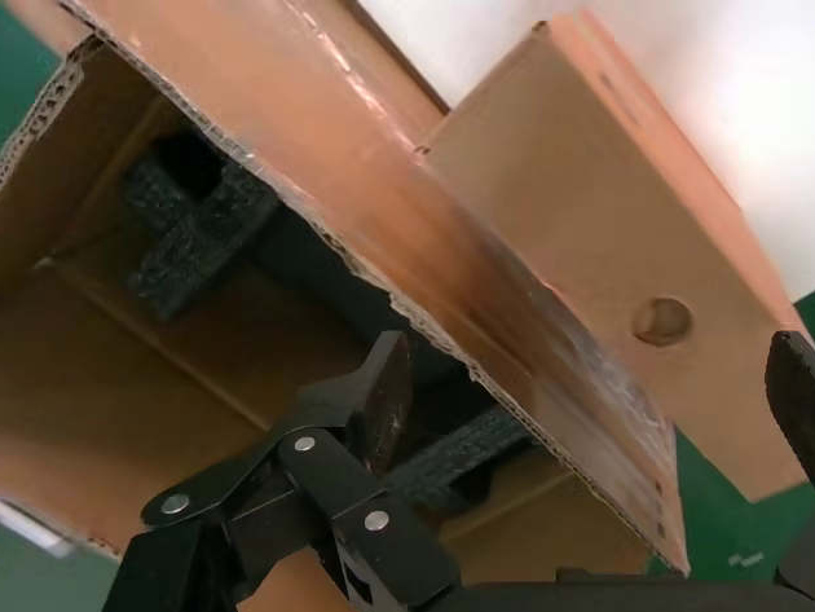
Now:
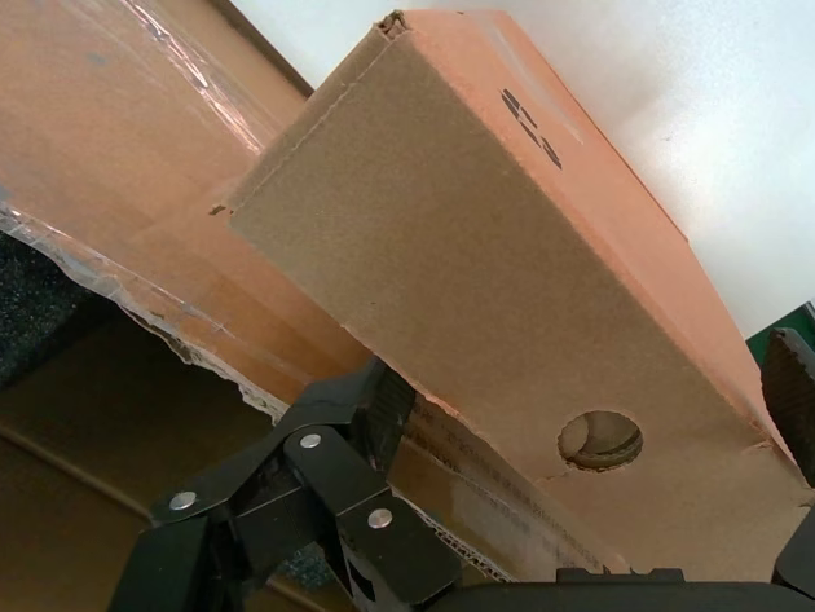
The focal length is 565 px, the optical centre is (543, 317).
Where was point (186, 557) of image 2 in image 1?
on the gripper
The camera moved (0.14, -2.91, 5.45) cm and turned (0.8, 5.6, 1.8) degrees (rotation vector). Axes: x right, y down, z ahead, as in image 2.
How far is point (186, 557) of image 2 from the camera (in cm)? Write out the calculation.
In image 1: it moves with the camera, so can't triangulate
Estimated depth ≈ 8.2 cm
